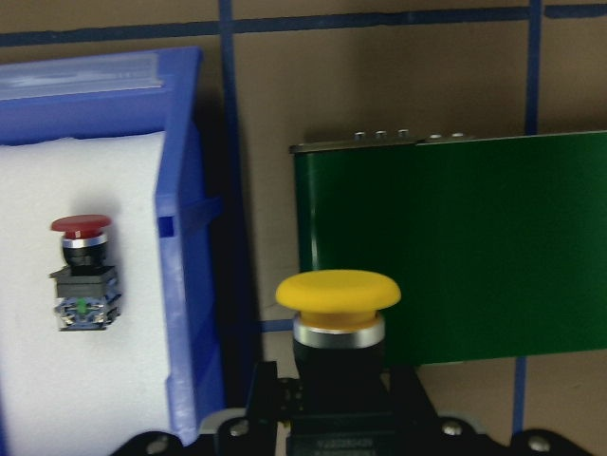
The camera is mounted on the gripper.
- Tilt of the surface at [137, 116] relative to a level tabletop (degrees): 64
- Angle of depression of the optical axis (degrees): 81
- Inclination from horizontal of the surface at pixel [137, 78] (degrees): 36
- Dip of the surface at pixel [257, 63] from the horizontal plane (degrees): 0
